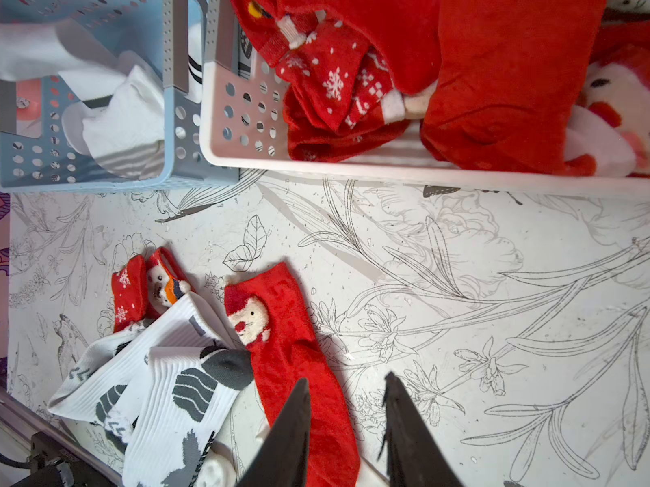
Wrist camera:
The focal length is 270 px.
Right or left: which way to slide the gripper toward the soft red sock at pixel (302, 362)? Left.
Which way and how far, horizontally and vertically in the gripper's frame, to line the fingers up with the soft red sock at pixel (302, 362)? Left 1.6 in and down 4.5 in.
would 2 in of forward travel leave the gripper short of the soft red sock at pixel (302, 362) Yes.
